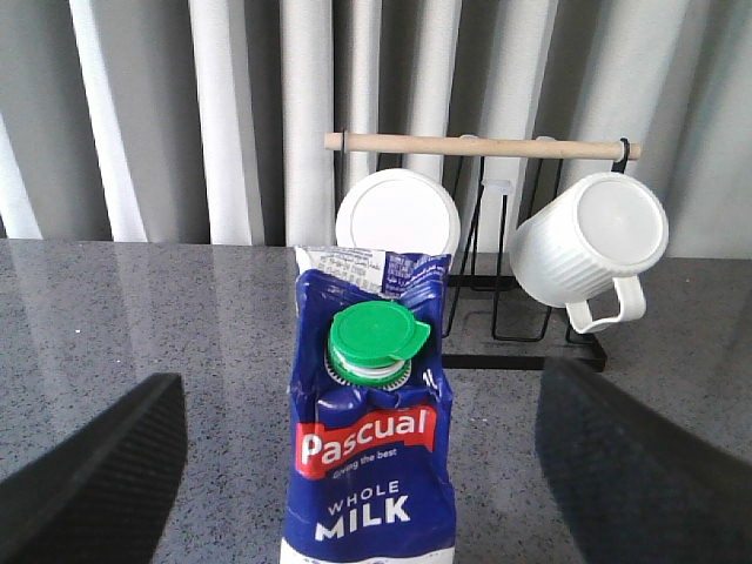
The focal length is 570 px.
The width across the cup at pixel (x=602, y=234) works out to 11 centimetres.
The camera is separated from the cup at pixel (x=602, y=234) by 39 centimetres.
